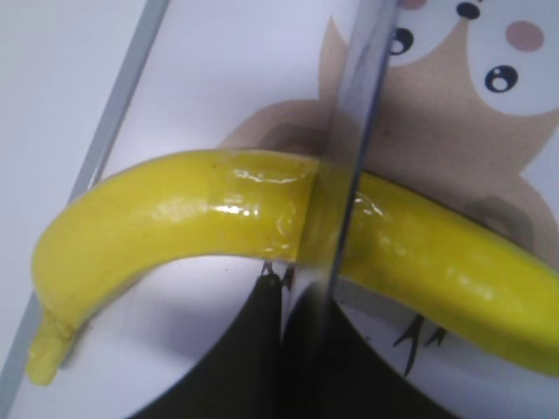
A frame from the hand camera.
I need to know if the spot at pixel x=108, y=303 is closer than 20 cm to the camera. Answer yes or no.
Yes.
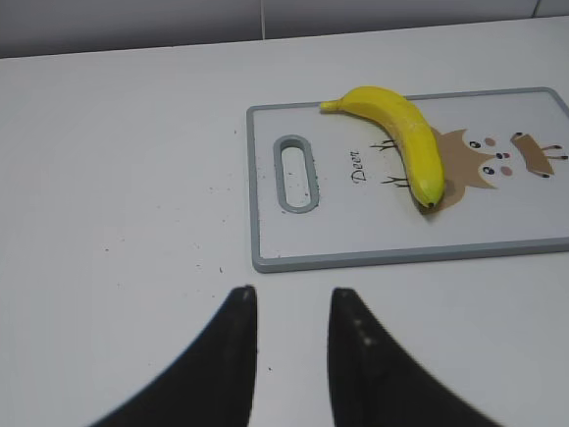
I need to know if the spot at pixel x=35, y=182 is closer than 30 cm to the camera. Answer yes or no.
No.
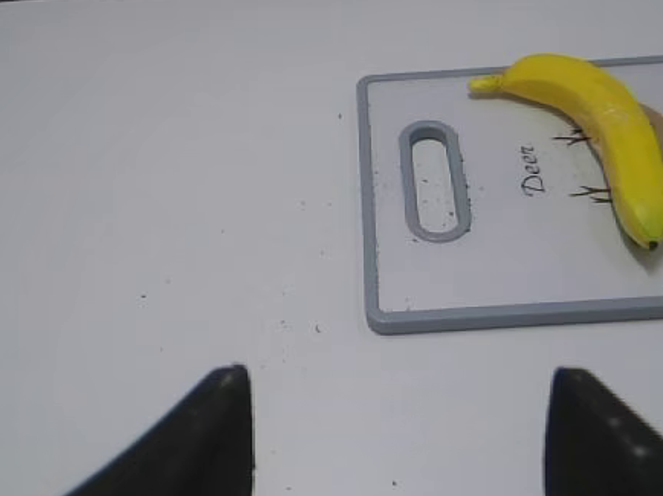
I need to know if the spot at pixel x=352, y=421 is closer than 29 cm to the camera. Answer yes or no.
No.
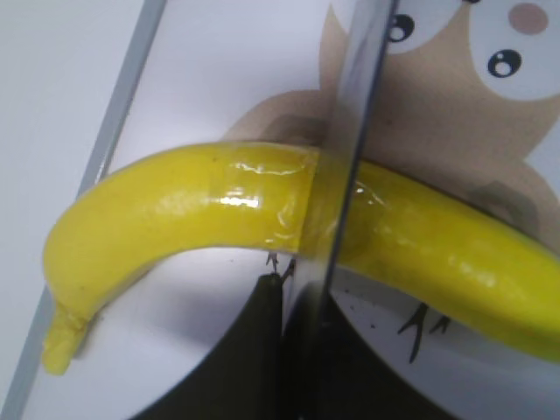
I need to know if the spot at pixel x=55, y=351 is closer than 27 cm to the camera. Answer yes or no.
Yes.
